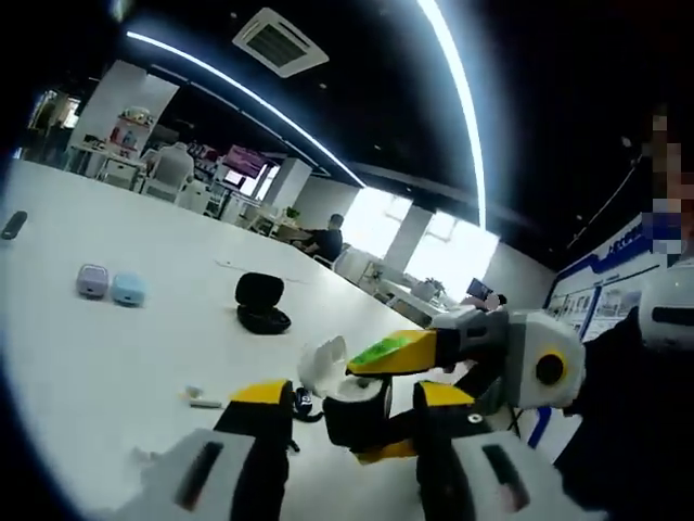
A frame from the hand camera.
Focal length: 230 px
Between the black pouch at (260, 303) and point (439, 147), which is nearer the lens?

The black pouch at (260, 303).

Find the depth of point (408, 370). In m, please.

0.11 m.

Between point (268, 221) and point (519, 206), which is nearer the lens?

Point (519, 206).

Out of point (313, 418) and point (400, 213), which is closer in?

Point (313, 418).

